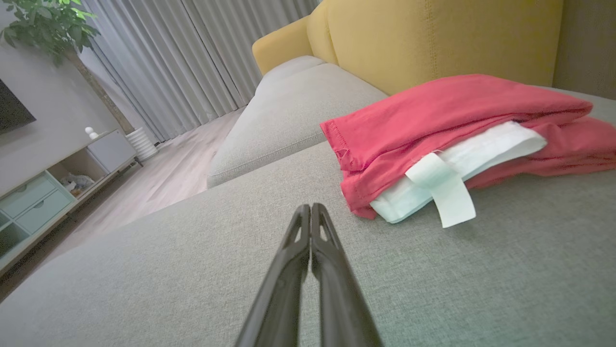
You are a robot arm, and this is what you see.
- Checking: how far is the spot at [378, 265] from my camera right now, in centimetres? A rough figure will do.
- 18 cm.
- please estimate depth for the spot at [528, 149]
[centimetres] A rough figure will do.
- It's roughly 15 cm from the lens.
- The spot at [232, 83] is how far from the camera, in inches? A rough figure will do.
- Maybe 131 in.
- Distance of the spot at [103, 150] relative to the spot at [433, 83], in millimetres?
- It comes to 2988 mm.
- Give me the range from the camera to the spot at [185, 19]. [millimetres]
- About 2901 mm from the camera.
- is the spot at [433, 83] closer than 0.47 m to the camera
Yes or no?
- Yes
